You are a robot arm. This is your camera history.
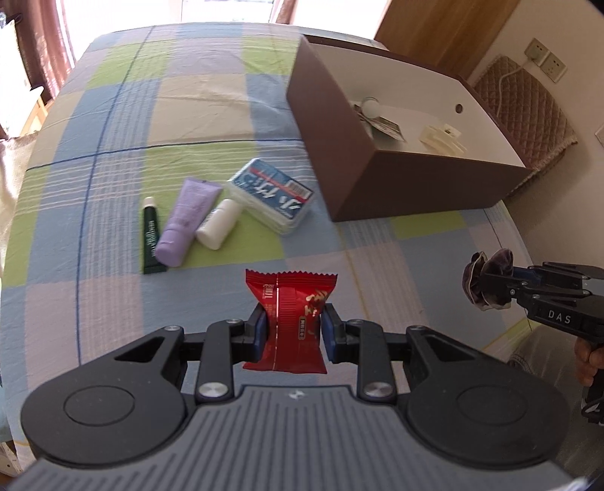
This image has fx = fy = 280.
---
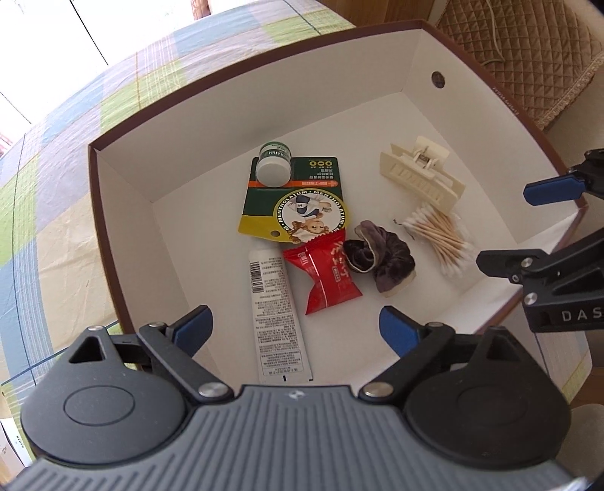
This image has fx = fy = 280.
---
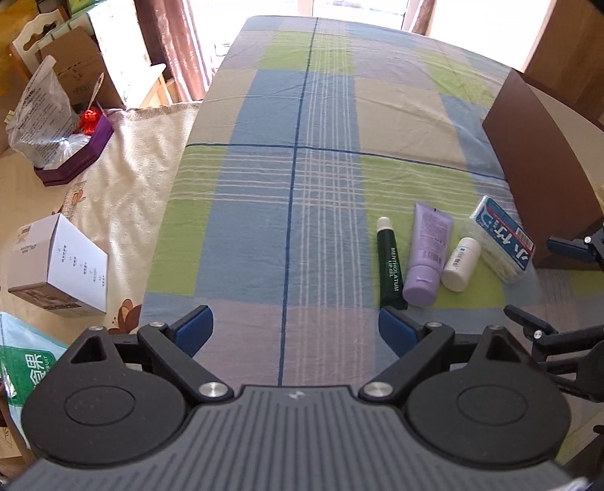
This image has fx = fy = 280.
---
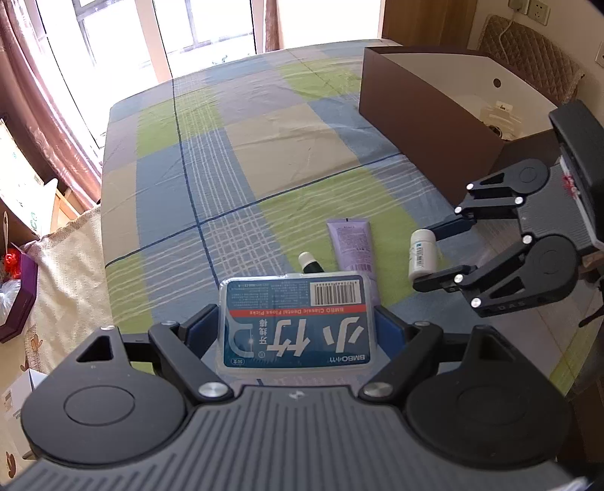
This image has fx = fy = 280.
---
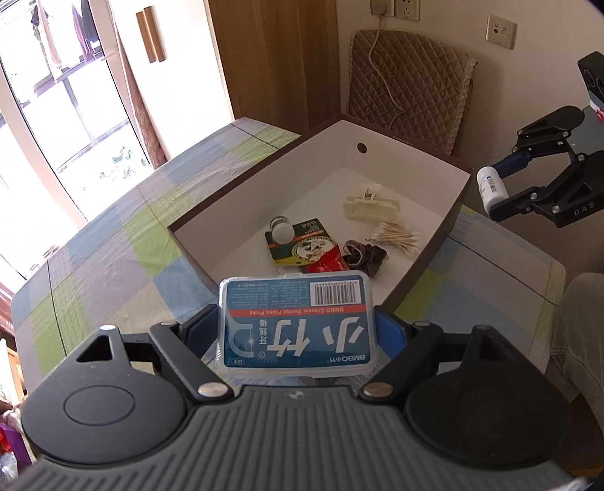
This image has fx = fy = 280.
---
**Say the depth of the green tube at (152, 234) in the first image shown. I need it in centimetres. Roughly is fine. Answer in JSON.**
{"result_cm": 25}

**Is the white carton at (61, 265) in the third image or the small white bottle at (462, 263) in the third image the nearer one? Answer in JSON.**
{"result": "small white bottle"}

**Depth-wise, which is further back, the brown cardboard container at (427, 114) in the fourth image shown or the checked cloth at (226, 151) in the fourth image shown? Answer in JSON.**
{"result": "checked cloth"}

